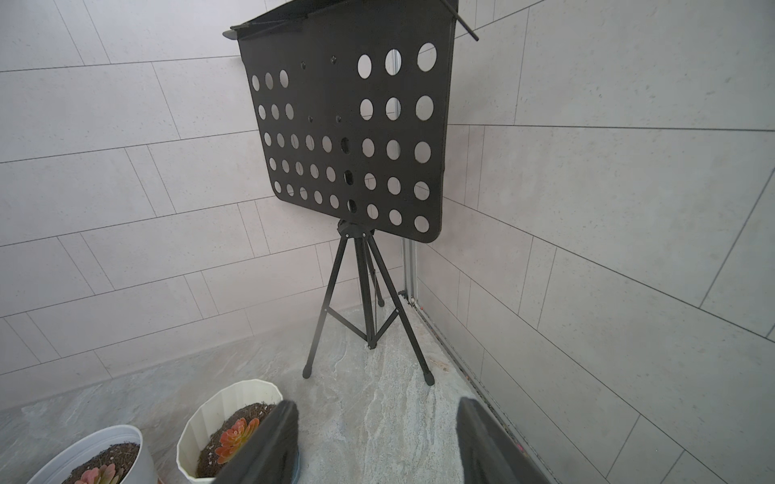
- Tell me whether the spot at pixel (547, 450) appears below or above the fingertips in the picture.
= below
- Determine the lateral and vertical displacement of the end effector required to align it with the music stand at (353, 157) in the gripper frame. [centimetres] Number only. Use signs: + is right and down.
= -3.7, -3.2
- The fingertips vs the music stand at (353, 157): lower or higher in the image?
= lower
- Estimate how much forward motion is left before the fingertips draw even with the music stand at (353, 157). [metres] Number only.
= 0.353
